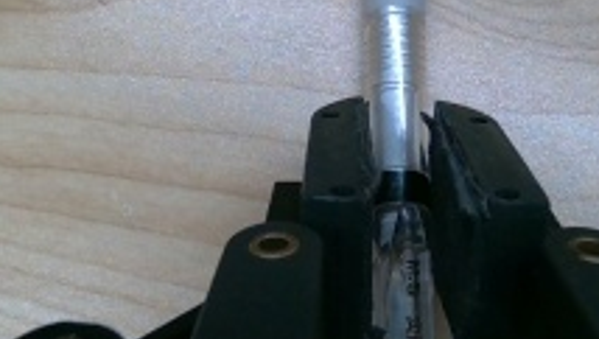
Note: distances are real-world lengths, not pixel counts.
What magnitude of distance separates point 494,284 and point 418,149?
1.03 inches

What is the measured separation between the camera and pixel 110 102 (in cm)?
11.8

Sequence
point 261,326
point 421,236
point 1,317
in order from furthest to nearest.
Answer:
point 1,317
point 421,236
point 261,326

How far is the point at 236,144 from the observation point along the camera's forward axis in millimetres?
115

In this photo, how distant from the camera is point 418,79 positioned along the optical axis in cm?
9.6

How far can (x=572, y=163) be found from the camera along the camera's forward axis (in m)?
0.11

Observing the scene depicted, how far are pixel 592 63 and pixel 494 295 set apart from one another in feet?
0.20

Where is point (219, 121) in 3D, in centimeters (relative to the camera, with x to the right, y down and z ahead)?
(-1.5, -0.9, 11.6)

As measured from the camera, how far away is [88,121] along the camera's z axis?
117mm

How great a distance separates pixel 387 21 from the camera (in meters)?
0.10

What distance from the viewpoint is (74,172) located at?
0.12m

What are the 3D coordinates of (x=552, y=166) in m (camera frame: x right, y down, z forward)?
(0.047, -0.001, 0.110)

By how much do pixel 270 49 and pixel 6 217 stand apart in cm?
5.7

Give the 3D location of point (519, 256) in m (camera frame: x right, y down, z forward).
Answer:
(0.027, 0.011, 0.073)

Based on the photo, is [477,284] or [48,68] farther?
[48,68]

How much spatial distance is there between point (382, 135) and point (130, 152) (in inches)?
1.94

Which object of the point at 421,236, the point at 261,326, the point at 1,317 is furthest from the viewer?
the point at 1,317

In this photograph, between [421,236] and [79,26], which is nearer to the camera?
[421,236]

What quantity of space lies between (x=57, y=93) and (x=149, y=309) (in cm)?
4.4

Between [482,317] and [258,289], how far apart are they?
3.0cm

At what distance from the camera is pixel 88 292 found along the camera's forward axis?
111 millimetres

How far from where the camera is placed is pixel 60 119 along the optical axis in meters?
0.12

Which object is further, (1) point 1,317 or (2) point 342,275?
(1) point 1,317
